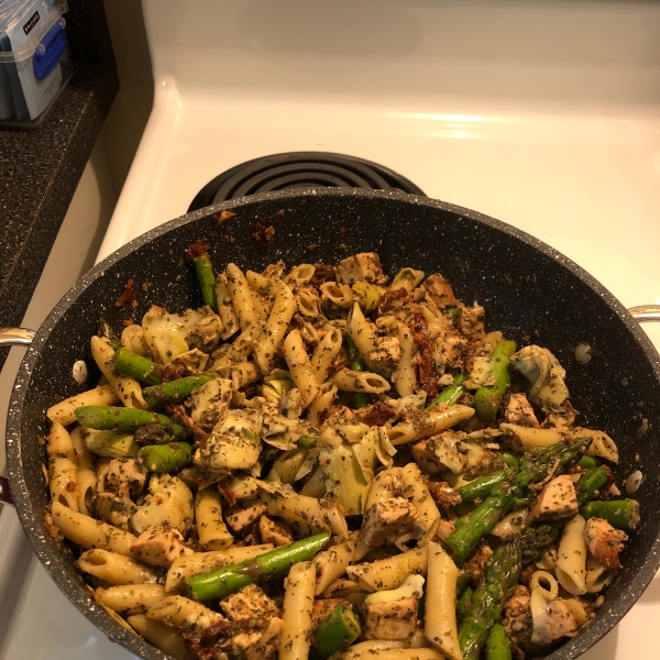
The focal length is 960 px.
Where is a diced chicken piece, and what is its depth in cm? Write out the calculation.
Pixel: (518, 620)
Endpoints: (518, 584), (519, 658)
Size in pixels = √((519 − 518)² + (658 − 584)²) = 74 px
Real size ≈ 3.6 cm
Depth = focal length × real size / size in pixels = 960 × 3.6 / 74 = 46.7 cm
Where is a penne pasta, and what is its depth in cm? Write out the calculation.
Pixel: (275, 327)
Endpoints: (261, 370), (288, 287)
Size in pixels = √((288 − 261)² + (370 − 287)²) = 87 px
Real size ≈ 5.0 cm
Depth = focal length × real size / size in pixels = 960 × 5.0 / 87 = 55.2 cm
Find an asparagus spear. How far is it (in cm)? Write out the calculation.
Pixel: (253, 569)
Endpoints: (185, 594), (329, 537)
Size in pixels = √((329 − 185)² + (594 − 537)²) = 155 px
Real size ≈ 7.5 cm
Depth = focal length × real size / size in pixels = 960 × 7.5 / 155 = 46.5 cm
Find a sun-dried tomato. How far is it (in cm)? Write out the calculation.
Pixel: (425, 355)
Endpoints: (417, 311), (431, 398)
Size in pixels = √((431 − 417)² + (398 − 311)²) = 88 px
Real size ≈ 5.1 cm
Depth = focal length × real size / size in pixels = 960 × 5.1 / 88 = 55.6 cm
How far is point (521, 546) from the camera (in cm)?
49.5
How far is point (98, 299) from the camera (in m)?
0.534
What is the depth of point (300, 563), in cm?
47.3
